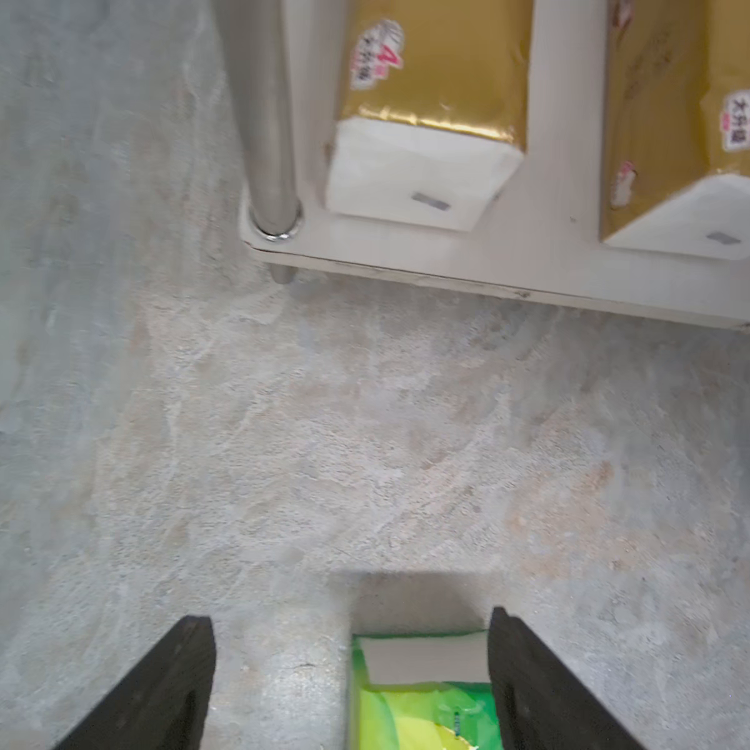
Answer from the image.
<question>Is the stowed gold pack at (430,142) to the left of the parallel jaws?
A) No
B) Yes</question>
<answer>A</answer>
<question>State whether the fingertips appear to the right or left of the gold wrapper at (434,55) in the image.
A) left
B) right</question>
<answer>A</answer>
